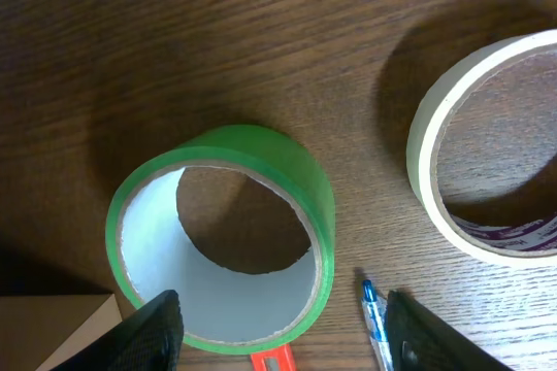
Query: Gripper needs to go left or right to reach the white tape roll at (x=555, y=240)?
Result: right
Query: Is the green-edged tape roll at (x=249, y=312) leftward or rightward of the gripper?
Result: left
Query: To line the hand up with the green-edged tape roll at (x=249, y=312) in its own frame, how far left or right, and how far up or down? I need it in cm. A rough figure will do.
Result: left: 2; down: 5
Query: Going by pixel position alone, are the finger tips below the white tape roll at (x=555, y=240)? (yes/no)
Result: Yes.
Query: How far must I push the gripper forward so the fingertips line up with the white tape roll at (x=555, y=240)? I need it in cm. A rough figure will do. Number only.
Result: 4
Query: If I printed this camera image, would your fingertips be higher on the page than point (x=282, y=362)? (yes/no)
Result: Yes.
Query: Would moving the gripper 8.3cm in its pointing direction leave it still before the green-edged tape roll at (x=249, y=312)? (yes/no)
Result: No.
